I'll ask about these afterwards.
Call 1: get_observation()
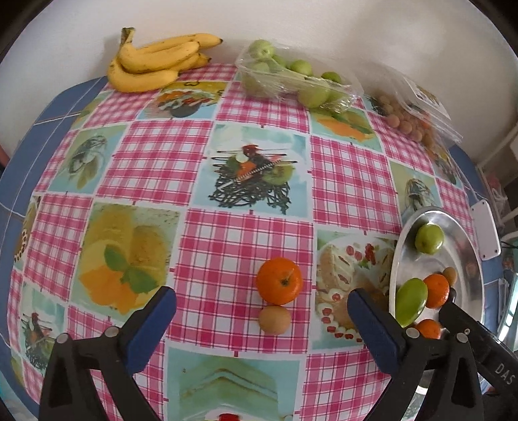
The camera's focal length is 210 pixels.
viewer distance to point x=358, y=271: 18.4 centimeters
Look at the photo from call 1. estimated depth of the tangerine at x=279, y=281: 14.5 centimeters
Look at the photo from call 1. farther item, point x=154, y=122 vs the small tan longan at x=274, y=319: point x=154, y=122
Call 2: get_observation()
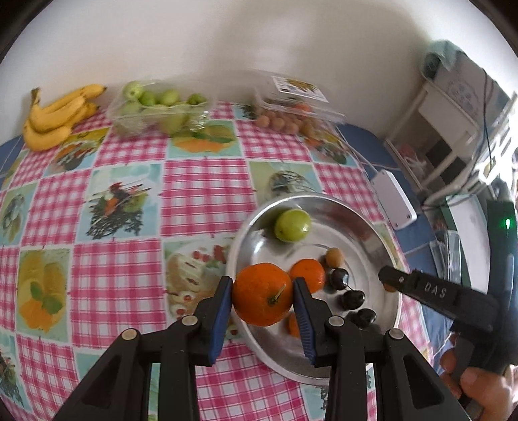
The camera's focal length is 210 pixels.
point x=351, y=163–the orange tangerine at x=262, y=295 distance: 38.3 centimeters
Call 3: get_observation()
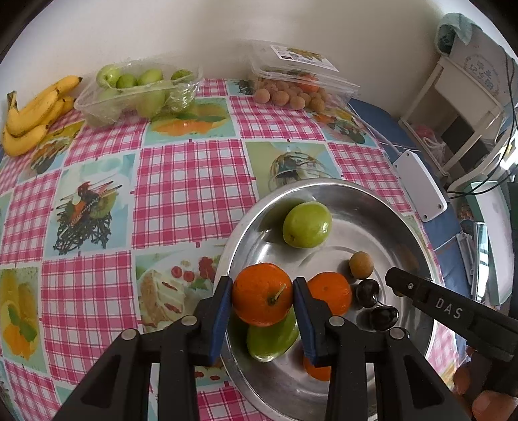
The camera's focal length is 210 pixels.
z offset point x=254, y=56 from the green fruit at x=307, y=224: 8.6 centimeters
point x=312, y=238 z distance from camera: 16.5 centimeters
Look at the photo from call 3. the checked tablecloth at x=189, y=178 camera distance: 20.3 centimeters
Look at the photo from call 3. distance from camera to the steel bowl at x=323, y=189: 19.5 centimeters
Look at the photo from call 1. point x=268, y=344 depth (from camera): 14.7 centimeters
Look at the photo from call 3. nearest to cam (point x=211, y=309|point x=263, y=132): point x=211, y=309
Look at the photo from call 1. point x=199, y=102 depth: 26.6 centimeters
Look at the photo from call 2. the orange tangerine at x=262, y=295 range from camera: 10.0 centimeters
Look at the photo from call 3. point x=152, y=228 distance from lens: 17.0 centimeters
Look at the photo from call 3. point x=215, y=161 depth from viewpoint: 22.2 centimeters
